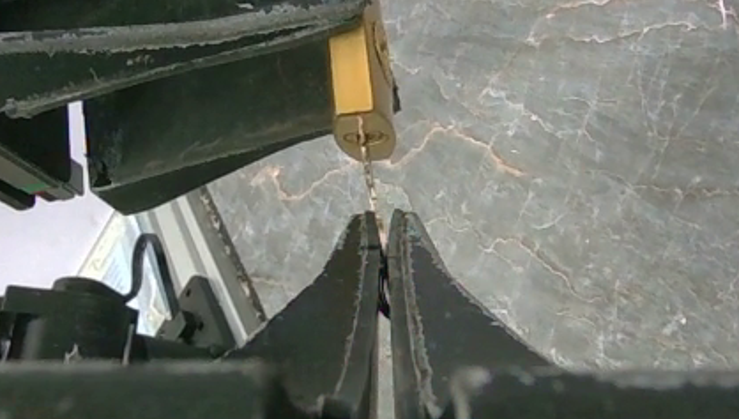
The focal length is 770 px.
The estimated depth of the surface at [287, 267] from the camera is 51.5 centimetres.
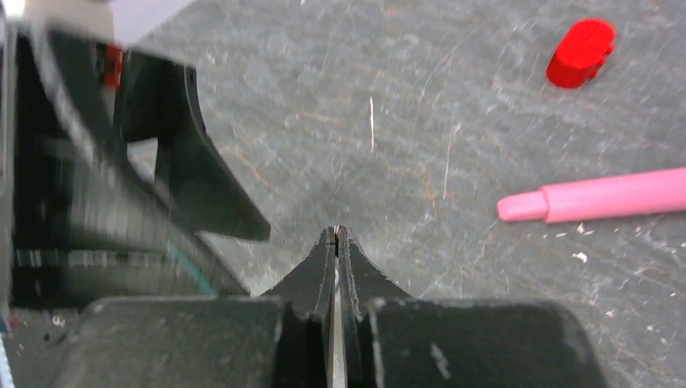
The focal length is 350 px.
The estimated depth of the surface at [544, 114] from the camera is 34.4 centimetres.
